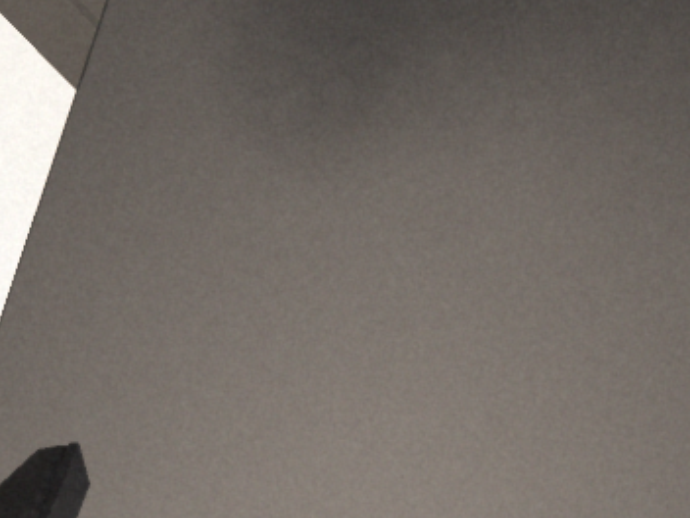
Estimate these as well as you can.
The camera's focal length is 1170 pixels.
<question>Give me the side offset to the box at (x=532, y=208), measured from the fingertips. Measure in mm.</question>
<answer>6 mm right</answer>
<question>Euclidean distance, fingertips → the spot at (x=589, y=454)? Measure in mm.</question>
<answer>around 38 mm</answer>
<question>How far is the box from me, looking through this camera? Measure in mm.</question>
<answer>around 164 mm</answer>
